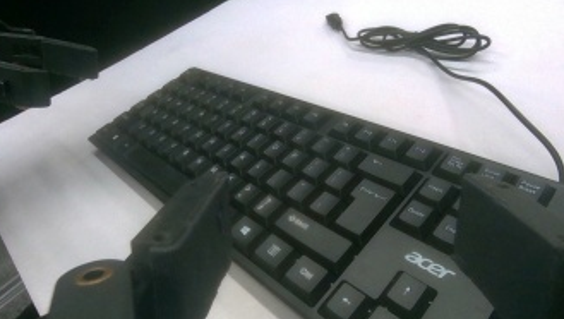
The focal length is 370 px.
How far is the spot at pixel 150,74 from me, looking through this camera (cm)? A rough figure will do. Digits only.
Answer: 48
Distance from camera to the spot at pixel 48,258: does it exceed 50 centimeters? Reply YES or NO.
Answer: NO
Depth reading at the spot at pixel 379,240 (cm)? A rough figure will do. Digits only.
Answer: 18
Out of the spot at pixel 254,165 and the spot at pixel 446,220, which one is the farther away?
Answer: spot at pixel 254,165
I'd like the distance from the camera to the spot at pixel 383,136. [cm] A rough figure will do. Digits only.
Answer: 24
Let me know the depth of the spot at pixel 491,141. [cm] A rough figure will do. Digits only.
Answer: 23
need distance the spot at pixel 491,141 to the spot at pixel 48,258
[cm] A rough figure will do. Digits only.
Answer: 31
